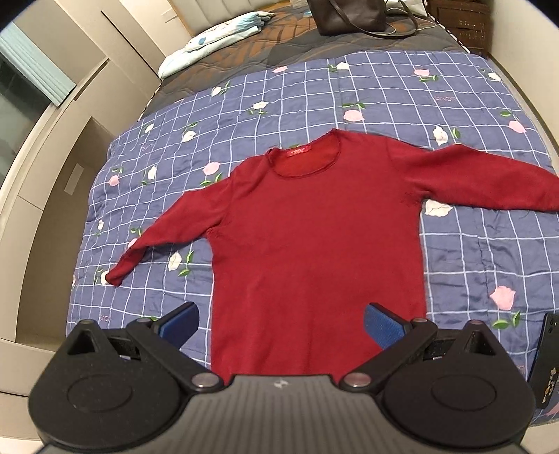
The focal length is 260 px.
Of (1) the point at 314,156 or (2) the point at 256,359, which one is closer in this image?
(2) the point at 256,359

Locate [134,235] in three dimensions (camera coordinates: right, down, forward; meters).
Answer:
(-0.405, -0.021, 0.631)

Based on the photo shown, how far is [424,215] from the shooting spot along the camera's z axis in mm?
387

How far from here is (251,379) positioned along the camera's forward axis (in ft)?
0.20

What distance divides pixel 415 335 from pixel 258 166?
51.0 centimetres

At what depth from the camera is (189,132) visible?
710mm

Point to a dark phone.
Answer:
(545, 357)

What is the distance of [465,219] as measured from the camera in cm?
35.7

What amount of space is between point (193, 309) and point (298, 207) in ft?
1.20

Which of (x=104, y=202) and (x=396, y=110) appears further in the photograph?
(x=104, y=202)

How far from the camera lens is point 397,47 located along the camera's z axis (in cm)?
62.0

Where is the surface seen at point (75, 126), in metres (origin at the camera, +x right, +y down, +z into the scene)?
(-1.215, -0.683, 1.041)

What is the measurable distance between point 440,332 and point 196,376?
0.09 meters

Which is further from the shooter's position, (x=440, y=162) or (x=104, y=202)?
(x=104, y=202)

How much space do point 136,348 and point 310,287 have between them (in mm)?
334

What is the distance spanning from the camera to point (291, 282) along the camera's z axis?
408 mm

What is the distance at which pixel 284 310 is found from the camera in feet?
1.29

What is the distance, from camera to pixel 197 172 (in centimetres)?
63.0

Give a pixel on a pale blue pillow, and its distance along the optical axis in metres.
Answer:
(217, 38), 1.027 metres

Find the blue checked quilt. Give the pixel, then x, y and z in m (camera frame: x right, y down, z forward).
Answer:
(279, 101), at (-0.006, -0.377, 0.620)

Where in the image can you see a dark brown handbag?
(346, 15)
